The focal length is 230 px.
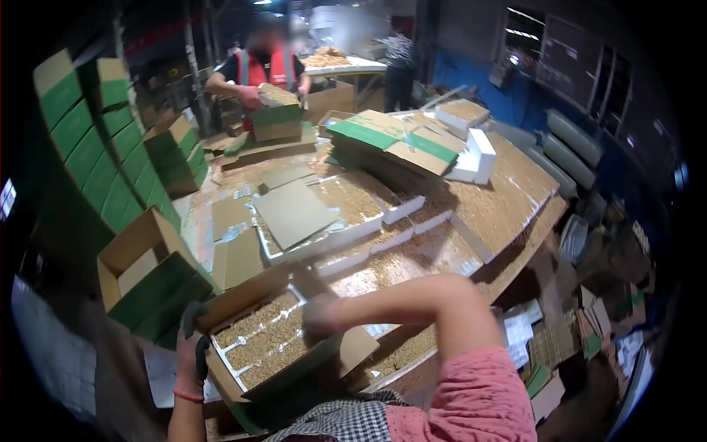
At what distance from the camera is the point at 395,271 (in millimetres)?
722

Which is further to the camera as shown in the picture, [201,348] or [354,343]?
[354,343]

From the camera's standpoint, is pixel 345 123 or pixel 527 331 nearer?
pixel 345 123

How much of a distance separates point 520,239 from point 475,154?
0.51 meters

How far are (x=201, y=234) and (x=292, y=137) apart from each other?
2.239 feet

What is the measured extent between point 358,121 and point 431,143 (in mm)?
281

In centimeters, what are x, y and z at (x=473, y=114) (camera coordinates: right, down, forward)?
(86.7, -69.0, 121.7)

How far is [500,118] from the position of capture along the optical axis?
7.492 ft

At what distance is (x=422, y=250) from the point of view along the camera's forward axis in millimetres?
784

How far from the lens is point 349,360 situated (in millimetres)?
482

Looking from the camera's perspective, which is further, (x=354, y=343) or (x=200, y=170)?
(x=200, y=170)

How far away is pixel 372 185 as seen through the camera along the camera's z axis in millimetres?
777

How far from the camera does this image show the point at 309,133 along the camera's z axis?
1194mm

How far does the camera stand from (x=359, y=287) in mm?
682

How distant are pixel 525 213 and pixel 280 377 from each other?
116.7 cm

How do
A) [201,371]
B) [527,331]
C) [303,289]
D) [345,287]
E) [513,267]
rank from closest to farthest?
1. [201,371]
2. [303,289]
3. [345,287]
4. [513,267]
5. [527,331]

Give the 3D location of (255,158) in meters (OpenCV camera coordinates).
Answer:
(-0.473, -0.319, 1.120)

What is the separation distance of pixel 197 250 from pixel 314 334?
65.4 cm

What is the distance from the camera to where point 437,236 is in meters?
0.82

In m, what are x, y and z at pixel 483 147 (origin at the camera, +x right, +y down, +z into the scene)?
(0.616, -0.308, 0.823)

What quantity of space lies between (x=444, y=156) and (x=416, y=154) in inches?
3.62

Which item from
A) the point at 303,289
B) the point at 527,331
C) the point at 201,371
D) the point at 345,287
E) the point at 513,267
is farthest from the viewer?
the point at 527,331

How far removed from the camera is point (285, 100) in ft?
3.29
